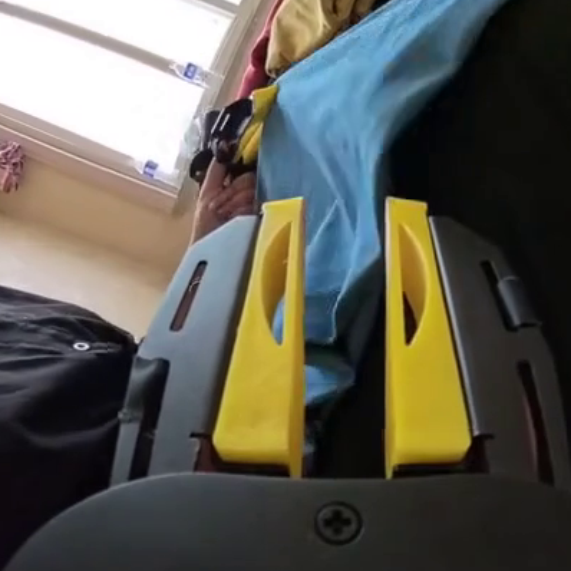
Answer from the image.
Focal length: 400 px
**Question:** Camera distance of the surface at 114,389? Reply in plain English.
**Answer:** About 33.2cm.

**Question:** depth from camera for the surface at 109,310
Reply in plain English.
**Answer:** About 118.6cm from the camera.

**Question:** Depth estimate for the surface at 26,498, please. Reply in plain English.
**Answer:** Estimated at 21.8cm.

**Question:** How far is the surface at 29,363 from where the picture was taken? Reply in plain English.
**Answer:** 29.6cm.

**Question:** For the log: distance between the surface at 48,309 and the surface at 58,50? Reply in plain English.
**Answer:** That's roughly 171.5cm.

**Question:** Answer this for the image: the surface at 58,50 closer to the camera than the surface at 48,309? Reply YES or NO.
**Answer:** NO.

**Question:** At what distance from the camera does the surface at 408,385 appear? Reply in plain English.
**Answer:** Looks like 7.1cm.

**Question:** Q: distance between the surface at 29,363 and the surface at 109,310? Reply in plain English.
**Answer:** roughly 95.0cm

